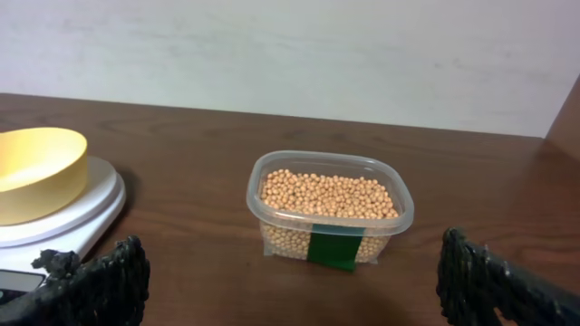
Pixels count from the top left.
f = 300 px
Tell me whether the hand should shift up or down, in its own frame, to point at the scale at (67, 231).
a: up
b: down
b
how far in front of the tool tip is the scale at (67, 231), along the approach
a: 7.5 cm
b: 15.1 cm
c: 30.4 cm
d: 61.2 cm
b
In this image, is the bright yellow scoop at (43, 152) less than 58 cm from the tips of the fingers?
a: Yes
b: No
a
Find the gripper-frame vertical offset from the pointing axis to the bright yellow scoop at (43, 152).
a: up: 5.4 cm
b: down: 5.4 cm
b
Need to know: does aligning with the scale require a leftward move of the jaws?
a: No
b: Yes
b
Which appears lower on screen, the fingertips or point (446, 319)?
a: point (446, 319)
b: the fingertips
a
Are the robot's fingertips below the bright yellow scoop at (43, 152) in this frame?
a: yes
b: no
a
